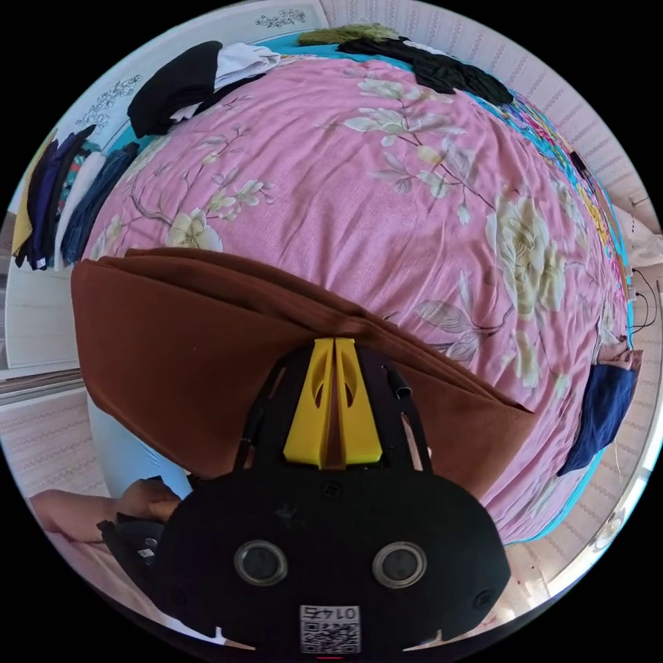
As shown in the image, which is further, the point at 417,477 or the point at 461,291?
the point at 461,291

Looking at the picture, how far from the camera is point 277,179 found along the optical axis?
0.511 feet

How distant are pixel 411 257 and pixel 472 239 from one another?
86mm

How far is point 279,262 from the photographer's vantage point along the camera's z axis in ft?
0.519

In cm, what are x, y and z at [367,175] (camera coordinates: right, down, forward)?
(4.0, -16.8, 15.8)

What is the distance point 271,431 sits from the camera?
2.59 inches

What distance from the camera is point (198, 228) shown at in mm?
157

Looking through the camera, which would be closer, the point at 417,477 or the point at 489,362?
the point at 417,477

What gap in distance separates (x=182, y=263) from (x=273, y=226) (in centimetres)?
8.8

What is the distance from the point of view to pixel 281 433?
0.214ft

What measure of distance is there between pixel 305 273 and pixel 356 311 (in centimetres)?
5.6

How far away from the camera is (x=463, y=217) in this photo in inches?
6.24

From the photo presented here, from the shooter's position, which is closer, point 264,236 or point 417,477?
point 417,477

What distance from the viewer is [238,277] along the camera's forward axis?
13.6 cm

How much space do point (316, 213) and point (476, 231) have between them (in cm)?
17.5

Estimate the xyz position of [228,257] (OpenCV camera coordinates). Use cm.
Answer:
(-8.5, -6.8, 14.2)

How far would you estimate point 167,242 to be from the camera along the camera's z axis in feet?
0.527

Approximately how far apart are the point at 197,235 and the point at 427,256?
228 mm

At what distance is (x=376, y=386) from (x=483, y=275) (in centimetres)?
17.4

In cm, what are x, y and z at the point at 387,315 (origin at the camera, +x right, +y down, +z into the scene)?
(4.9, -1.9, 15.9)

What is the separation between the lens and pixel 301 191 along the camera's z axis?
0.157 meters
